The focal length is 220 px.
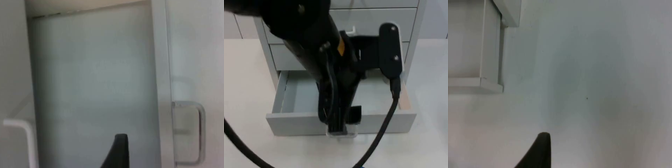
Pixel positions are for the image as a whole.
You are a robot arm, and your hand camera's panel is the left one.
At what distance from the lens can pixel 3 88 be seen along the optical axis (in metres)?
0.200

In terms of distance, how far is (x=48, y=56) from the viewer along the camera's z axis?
1.066 ft

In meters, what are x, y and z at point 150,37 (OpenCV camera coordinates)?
(0.047, -0.056, 0.274)

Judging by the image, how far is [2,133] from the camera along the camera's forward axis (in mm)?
198

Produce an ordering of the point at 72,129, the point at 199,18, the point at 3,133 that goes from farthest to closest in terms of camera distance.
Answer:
1. the point at 72,129
2. the point at 199,18
3. the point at 3,133

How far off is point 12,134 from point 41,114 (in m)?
0.128

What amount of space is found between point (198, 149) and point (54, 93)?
0.665 ft

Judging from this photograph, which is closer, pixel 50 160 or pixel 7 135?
pixel 7 135

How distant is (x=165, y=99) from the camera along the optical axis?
21.2 cm

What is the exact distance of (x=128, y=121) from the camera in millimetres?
291

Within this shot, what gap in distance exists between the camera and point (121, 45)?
0.289 metres

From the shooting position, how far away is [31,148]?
19.7 centimetres

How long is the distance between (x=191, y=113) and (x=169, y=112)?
0.204 feet

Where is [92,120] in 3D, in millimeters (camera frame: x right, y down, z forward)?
(-26, 50, 308)

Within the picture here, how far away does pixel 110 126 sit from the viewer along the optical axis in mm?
300

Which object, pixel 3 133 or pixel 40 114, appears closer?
pixel 3 133

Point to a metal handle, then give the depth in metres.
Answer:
[202, 133], 0.257 metres
